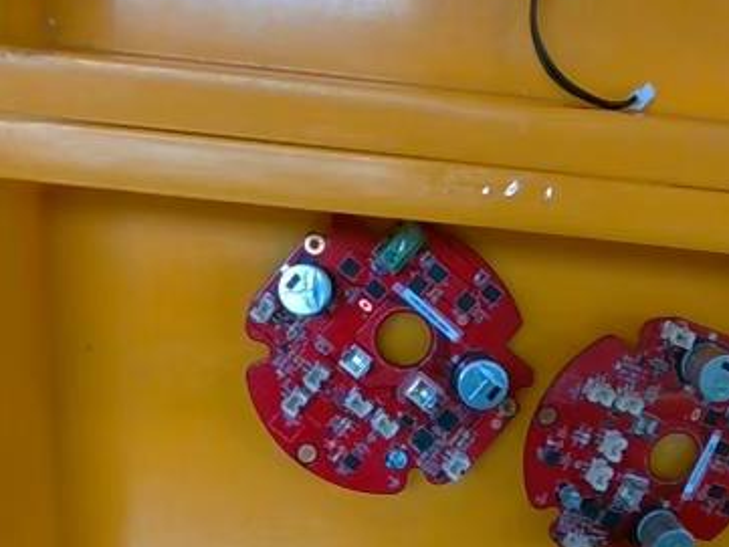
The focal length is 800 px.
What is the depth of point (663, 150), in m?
0.19
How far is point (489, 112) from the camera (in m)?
0.19
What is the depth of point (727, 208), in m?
0.20
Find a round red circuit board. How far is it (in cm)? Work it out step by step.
Location: (322, 384)
Opposite edges: (282, 267), (488, 446)
Apparent size = √((488 - 282)² + (446 - 267)²) = 273 px
Real size ≈ 9.0 cm
Distance from the camera = focal length · real size / apparent size = 800 · 9.0 / 273 = 26.4 cm
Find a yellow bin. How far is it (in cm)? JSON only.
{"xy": [200, 13], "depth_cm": 24.3}
